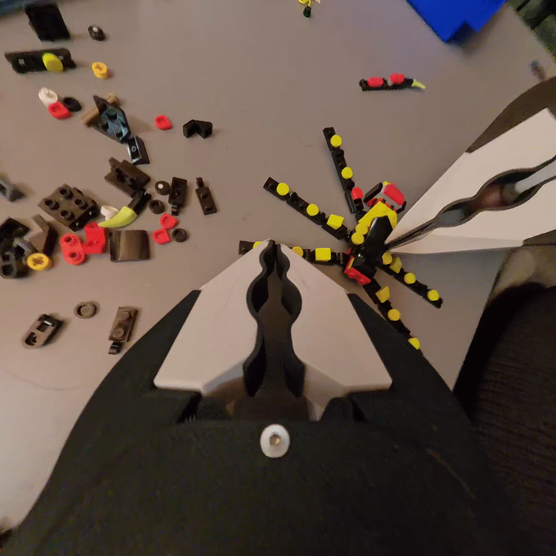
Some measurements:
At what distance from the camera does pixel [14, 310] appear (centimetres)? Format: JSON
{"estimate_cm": 11.2}

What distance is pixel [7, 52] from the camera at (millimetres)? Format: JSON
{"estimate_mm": 132}

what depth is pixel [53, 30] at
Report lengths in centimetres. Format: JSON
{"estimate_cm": 13.8}

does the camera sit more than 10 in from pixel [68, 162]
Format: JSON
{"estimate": false}

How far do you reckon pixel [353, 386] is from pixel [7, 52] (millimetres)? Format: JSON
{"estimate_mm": 233}

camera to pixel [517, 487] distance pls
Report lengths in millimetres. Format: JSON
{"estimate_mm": 142}

